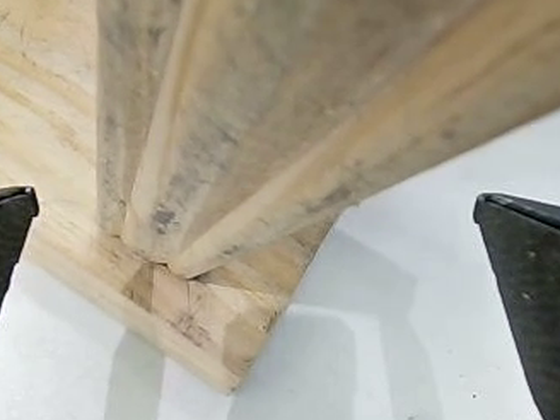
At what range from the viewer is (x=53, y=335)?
0.564ft

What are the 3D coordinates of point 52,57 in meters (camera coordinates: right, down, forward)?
(-0.093, -0.063, 0.206)

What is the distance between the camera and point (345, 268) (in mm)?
213

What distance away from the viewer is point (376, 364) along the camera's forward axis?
198mm

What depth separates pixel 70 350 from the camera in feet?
0.563

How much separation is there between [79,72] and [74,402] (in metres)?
0.124

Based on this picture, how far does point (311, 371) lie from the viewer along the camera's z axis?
7.47 inches

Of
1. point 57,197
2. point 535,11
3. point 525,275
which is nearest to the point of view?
point 535,11

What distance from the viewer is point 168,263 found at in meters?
0.174

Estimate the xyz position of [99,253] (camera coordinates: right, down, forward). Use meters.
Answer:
(-0.062, 0.015, 0.176)

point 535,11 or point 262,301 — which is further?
point 262,301

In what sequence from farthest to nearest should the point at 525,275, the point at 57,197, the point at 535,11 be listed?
the point at 57,197, the point at 525,275, the point at 535,11

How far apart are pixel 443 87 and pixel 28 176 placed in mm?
161

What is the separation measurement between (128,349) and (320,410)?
69mm

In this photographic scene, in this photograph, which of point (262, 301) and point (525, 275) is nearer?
point (525, 275)

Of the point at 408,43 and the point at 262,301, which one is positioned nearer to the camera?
the point at 408,43

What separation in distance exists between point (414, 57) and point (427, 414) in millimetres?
167

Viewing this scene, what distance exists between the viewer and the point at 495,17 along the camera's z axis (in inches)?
2.05

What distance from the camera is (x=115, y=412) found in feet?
0.548

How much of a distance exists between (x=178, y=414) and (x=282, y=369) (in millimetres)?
39

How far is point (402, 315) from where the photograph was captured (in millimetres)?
211

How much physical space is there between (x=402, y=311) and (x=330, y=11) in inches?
6.75

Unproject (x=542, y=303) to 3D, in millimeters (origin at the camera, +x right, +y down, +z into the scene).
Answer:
(39, 14, 79)
